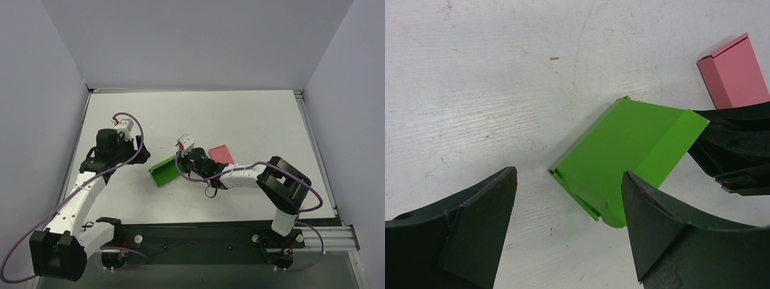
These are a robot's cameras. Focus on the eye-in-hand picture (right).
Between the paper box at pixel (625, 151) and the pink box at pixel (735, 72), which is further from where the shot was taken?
the pink box
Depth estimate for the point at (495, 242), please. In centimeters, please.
11.4cm
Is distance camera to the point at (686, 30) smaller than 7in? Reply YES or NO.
NO
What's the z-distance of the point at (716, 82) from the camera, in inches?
13.5in
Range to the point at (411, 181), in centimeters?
24.3cm
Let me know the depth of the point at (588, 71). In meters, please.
0.302m
